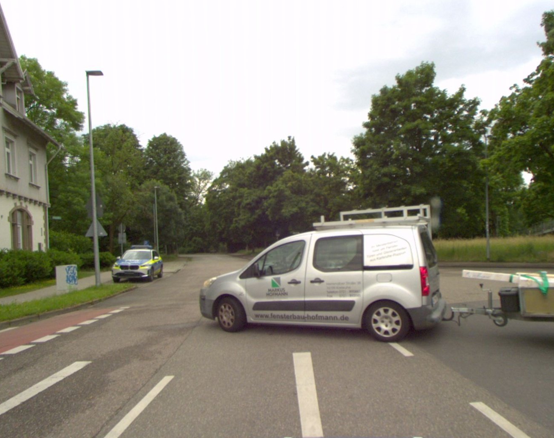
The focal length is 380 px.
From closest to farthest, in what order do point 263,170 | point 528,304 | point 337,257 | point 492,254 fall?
point 528,304
point 337,257
point 492,254
point 263,170

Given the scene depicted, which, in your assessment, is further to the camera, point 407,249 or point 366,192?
point 366,192

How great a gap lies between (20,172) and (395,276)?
23.8 metres

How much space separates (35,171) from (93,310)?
17.4 m

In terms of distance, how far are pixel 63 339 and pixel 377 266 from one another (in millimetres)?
6099

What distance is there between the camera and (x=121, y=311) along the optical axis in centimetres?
1055

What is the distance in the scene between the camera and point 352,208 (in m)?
33.1

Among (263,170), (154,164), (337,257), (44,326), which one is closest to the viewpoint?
(337,257)

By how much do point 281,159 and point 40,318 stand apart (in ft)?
119

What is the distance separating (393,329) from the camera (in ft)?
17.2

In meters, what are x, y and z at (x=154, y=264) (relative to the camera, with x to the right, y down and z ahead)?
(-6.17, 2.34, 19.75)

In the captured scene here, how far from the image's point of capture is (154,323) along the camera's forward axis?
8497 mm

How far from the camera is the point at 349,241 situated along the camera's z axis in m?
5.72

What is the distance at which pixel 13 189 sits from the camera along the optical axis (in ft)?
70.5

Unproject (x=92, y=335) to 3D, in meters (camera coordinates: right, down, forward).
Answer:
(-3.61, 2.31, 7.55)

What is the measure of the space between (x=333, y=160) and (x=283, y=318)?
27365 millimetres

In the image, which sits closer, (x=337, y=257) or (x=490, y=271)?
(x=337, y=257)

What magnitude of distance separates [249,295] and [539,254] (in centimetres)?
2024

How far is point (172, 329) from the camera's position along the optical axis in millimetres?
7836

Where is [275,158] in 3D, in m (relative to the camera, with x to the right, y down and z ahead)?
(0.03, -6.75, 44.15)

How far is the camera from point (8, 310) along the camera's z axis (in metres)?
10.4

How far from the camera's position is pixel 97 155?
43441mm

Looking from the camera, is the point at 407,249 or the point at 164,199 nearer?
the point at 407,249
